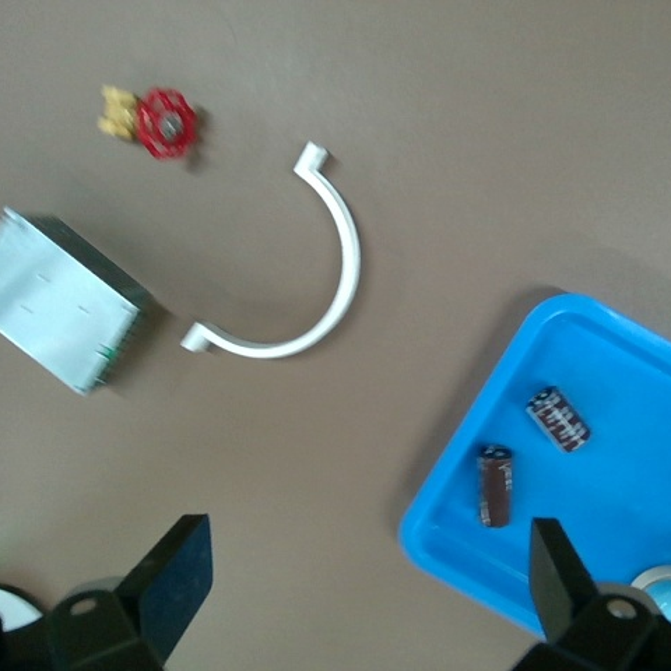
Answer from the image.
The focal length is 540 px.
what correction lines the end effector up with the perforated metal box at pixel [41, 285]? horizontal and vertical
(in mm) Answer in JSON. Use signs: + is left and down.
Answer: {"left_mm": 288, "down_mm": -83}
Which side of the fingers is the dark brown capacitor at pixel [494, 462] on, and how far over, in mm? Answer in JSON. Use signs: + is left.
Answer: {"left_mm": -81}
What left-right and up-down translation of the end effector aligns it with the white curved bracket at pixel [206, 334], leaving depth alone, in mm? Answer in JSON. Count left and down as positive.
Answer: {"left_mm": 153, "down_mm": -43}
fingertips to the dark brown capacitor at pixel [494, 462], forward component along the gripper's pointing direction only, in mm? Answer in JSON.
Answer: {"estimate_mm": 260}
